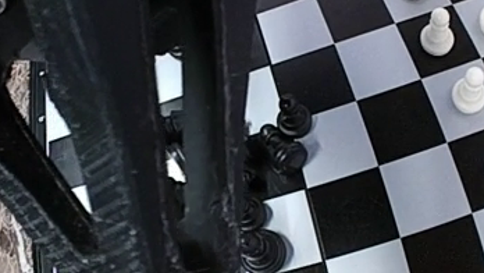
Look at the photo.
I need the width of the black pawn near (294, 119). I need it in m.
around 0.017 meters
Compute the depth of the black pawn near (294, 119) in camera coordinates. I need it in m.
around 0.200 meters
